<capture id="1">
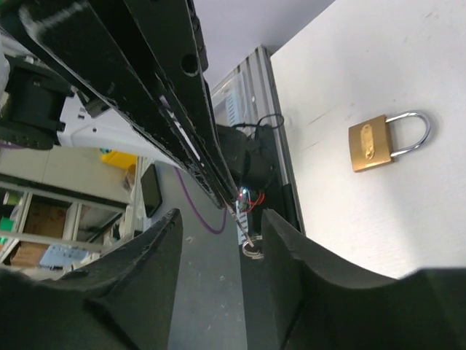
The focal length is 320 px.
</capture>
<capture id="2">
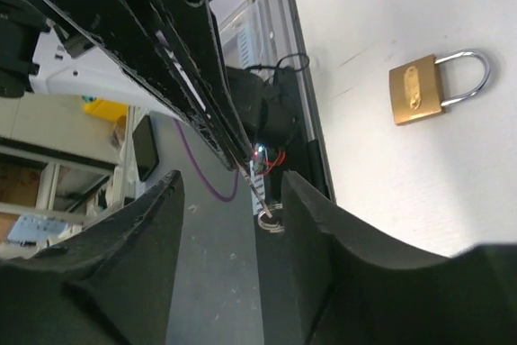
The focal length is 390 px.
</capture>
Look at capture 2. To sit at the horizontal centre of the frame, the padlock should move left.
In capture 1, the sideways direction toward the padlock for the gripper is right.
